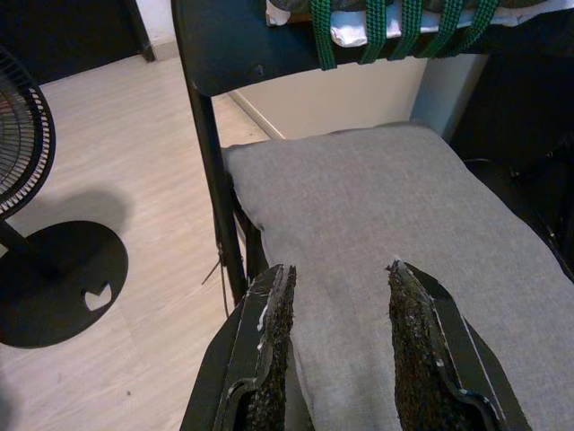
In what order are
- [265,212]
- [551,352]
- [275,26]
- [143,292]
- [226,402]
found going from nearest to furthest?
[226,402] → [551,352] → [275,26] → [265,212] → [143,292]

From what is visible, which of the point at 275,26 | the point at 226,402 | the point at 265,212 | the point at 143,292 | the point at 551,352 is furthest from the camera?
the point at 143,292

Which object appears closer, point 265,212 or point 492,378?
point 492,378

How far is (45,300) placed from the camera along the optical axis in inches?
32.48

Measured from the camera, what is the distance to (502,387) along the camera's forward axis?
66mm

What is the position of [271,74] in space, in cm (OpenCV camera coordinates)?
(-1.7, -12.8, 32.9)

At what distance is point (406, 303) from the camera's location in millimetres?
93

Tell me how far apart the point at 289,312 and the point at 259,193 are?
0.274 meters

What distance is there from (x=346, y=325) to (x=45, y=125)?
57.1cm

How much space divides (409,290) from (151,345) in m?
0.800

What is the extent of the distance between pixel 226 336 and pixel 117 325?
842 millimetres

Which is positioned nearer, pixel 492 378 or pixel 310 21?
pixel 492 378

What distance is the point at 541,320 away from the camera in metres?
0.271

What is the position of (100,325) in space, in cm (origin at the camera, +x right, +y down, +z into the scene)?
(-42.1, 24.0, 80.7)

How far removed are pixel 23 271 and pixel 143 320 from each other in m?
0.322

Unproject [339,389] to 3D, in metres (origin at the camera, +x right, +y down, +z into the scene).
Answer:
(0.035, 0.123, 0.262)

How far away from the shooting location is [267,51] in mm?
317

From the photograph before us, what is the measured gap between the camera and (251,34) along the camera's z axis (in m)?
0.308

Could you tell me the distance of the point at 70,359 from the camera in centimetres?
77.3

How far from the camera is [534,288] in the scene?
0.287m

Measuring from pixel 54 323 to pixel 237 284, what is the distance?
2.012 ft

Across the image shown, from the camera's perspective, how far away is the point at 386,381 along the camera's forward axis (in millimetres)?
250

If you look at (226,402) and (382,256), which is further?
(382,256)
